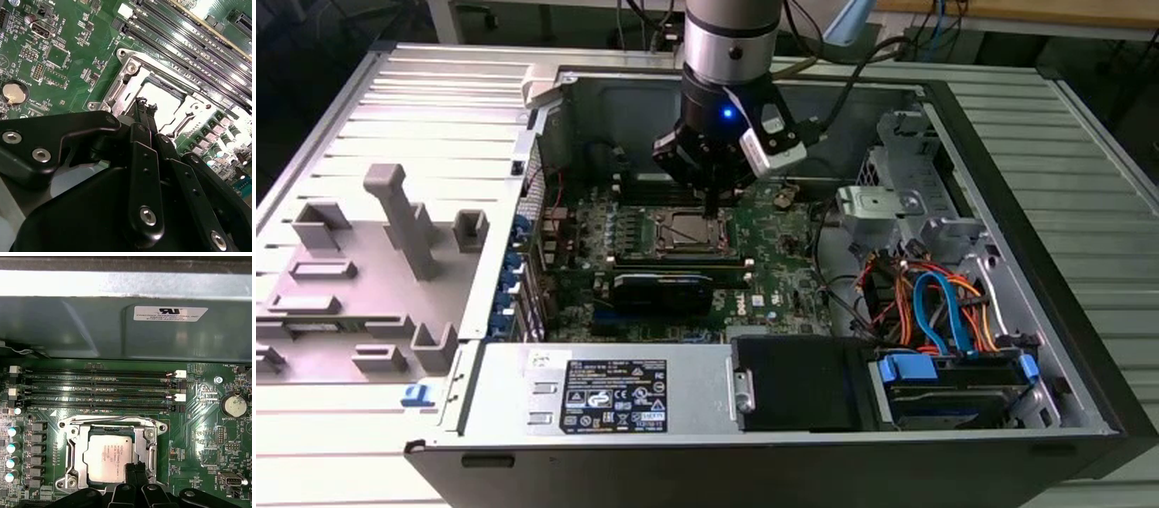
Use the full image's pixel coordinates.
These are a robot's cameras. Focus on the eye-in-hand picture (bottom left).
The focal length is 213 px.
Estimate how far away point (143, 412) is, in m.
0.198
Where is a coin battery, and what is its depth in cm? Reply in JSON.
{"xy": [233, 405], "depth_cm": 19.2}
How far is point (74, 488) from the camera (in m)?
0.192
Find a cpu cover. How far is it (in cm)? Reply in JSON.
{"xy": [75, 445], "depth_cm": 19.3}
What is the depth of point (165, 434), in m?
0.198
